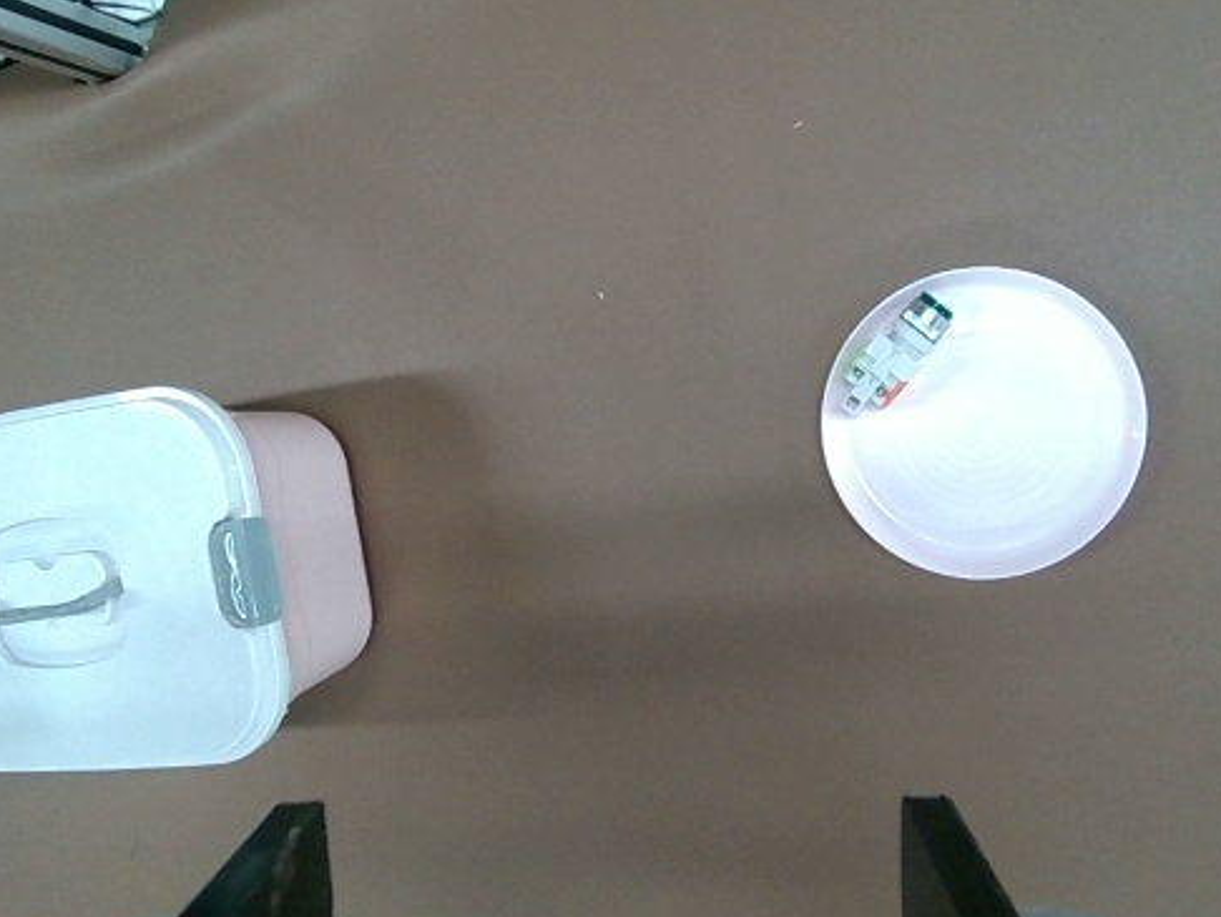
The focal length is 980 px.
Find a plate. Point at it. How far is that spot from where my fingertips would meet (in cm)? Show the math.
Where the fingertips would meet: pixel (615, 817), depth ≈ 16.4 cm
Plate: pixel (993, 471), depth ≈ 58.6 cm
Ahead = object depth - fingertip depth = 58.6 - 16.4 = 42.2 cm
Right of the fingertips ≈ 20.0 cm
Down from the fingertips ≈ -5.5 cm
Total distance = √(ahead² + right² + down²) = √(42.2² + 20.0² + (-5.5)²) = 47.0 cm
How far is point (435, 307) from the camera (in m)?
0.70
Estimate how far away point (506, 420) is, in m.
0.69
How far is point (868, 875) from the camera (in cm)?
64.0
